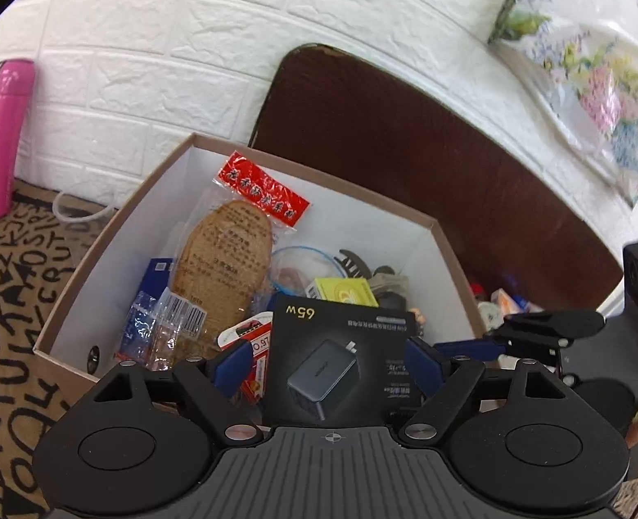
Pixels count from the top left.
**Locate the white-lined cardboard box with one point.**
x=449, y=254

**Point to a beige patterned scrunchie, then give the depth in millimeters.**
Not found.

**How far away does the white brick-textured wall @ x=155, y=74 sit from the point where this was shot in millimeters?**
~243 mm.

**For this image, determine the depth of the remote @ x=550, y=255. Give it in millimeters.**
Not found.

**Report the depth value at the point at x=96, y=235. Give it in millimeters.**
~283 mm.

